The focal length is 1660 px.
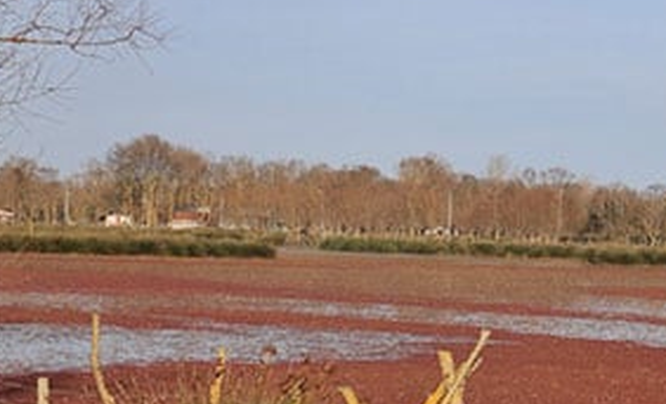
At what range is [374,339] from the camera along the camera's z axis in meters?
36.4

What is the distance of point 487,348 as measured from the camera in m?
34.4

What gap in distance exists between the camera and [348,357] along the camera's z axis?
103 ft

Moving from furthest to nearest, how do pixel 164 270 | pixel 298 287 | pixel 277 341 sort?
pixel 164 270
pixel 298 287
pixel 277 341

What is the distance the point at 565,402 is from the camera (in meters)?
23.8

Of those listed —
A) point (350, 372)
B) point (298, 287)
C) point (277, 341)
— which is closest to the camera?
point (350, 372)

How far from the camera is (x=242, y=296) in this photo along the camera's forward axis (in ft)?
171

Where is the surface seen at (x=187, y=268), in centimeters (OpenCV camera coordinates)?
(-640, 293, 7398)

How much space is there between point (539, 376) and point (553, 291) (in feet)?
119

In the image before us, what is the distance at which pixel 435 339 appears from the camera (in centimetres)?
3696

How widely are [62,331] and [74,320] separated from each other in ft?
12.9

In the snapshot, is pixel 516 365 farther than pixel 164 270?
No

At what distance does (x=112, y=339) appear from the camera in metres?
34.4

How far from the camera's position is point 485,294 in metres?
60.3

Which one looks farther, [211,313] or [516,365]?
[211,313]

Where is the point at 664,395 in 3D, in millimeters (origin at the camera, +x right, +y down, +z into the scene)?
(5121, 2989, 25380)

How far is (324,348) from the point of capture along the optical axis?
111 feet

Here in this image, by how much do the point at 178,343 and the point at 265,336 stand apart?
128 inches

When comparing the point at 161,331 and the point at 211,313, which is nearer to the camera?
the point at 161,331

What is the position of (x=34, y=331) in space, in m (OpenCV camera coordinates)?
(-6.29, 2.75, 35.50)

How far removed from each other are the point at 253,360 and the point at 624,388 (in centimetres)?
695

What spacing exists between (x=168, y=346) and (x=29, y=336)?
3315 mm

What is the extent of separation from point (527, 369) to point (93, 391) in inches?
376
